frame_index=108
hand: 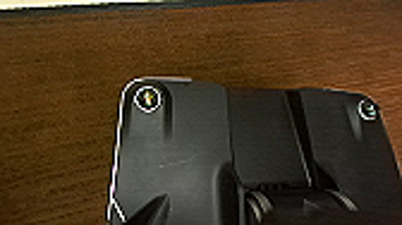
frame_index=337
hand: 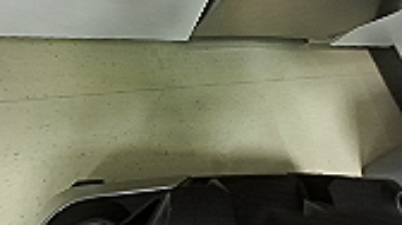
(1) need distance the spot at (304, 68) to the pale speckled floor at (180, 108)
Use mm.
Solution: 609 mm
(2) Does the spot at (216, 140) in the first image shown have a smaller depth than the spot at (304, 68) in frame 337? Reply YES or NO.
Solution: YES
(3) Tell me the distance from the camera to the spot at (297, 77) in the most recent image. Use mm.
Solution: 892 mm
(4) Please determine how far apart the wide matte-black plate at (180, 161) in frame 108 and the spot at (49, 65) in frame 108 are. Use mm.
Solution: 576 mm
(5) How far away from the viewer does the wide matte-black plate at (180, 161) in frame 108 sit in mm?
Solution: 427 mm
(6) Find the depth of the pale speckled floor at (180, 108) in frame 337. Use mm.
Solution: 641 mm
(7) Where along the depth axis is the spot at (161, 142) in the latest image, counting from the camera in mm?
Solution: 587 mm
